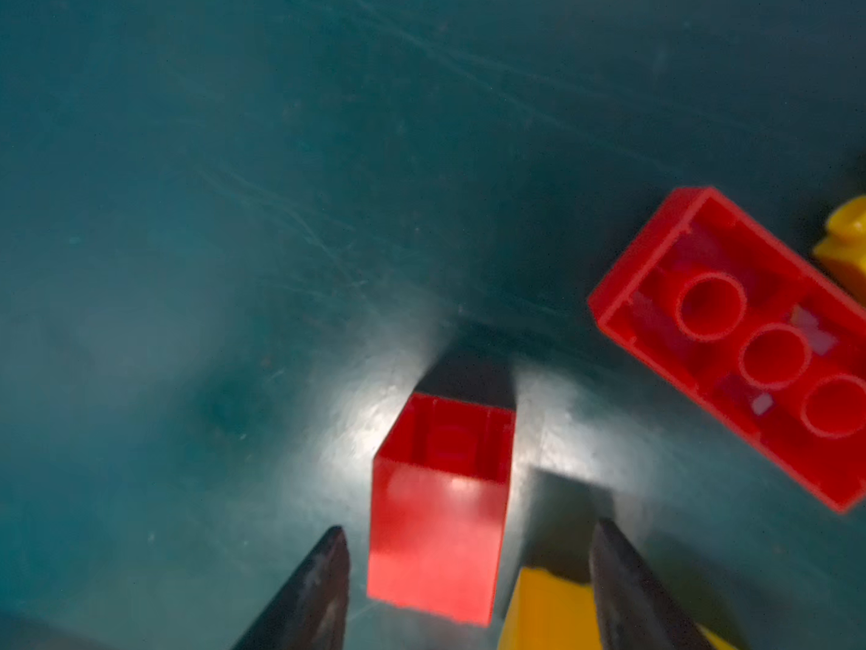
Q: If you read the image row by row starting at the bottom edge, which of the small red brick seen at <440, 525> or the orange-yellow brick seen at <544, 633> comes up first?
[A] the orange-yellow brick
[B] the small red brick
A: A
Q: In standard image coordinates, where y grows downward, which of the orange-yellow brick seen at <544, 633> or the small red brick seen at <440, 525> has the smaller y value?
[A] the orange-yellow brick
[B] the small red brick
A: B
